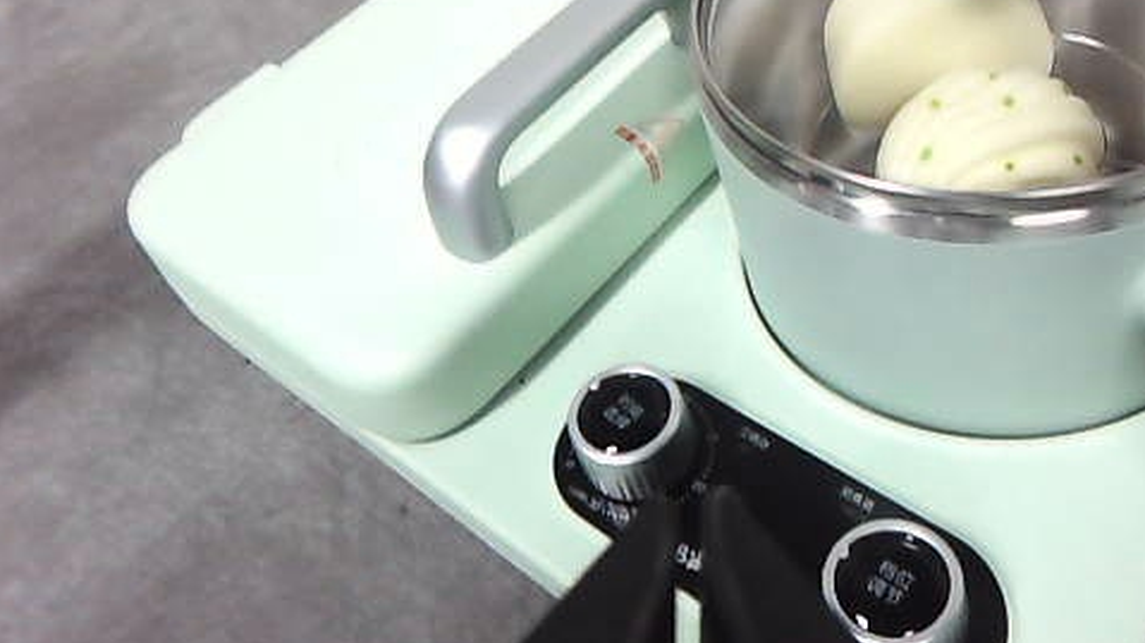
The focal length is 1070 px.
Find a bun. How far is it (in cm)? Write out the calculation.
Pixel: (969, 87)
Edge pixels: (885, 127), (1103, 127)
Span in pixels = 1103 − 885 = 218 px
Physical span ≈ 5.6 cm
Depth = focal length × physical span ÷ span in pixels = 1070 × 5.6 ÷ 218 = 27.5 cm
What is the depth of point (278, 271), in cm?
34.1
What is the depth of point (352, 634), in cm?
35.0
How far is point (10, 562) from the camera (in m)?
0.395
